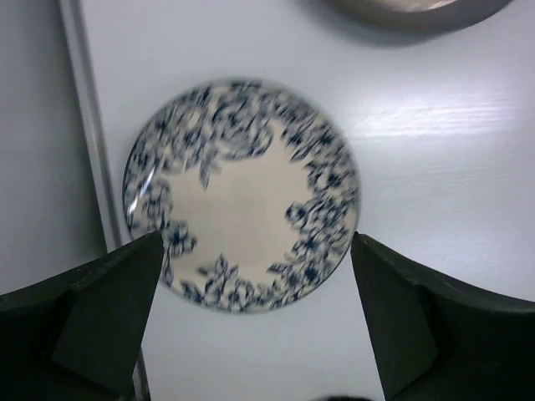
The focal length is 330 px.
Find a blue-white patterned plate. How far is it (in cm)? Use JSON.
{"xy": [242, 171], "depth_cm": 31.1}
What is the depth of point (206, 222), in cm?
32.0
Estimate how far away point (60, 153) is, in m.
0.320
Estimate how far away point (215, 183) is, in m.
0.313
